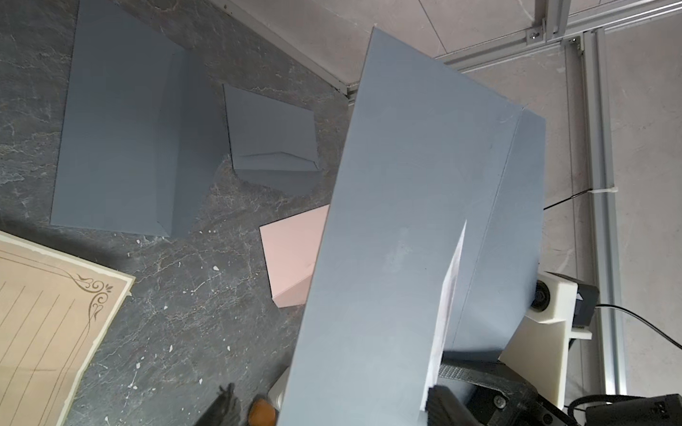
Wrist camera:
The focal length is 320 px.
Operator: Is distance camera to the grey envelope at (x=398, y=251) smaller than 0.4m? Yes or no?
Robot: yes
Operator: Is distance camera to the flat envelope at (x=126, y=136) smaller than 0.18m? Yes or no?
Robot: no
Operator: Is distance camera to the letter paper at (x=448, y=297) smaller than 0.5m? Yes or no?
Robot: yes
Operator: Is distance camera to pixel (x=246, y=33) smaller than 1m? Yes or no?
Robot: yes
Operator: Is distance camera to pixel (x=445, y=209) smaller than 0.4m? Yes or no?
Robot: yes
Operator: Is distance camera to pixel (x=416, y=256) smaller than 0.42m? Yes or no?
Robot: yes
